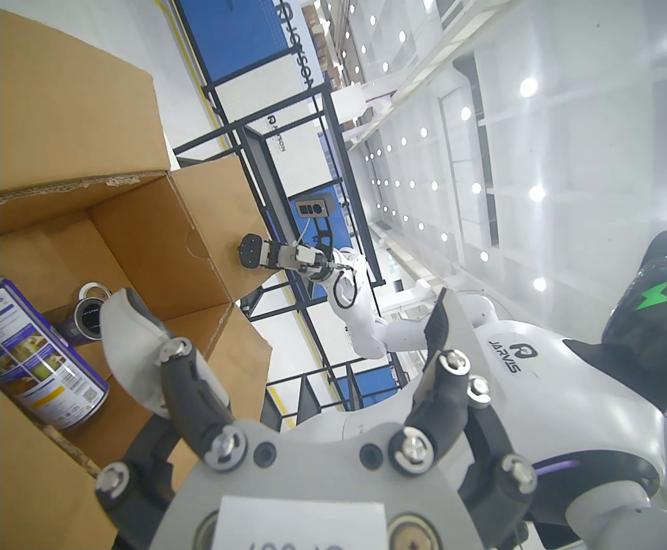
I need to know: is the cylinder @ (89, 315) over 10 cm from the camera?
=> Yep.
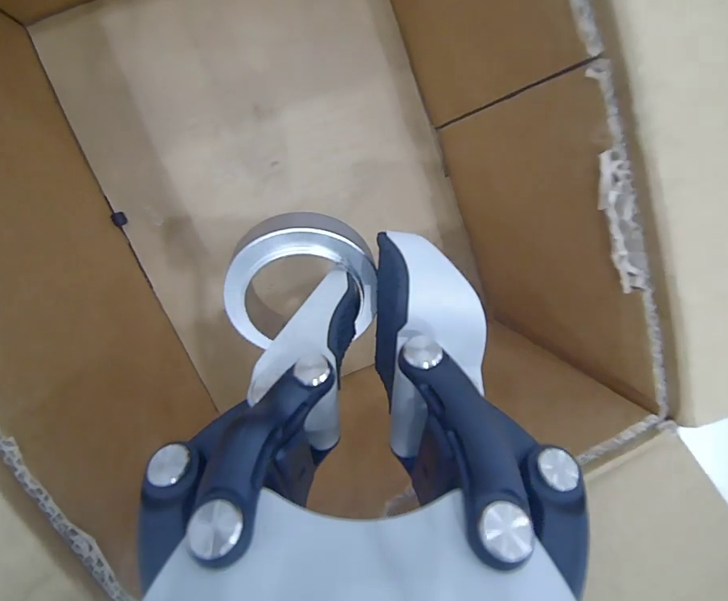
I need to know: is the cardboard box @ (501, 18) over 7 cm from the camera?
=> Yep.
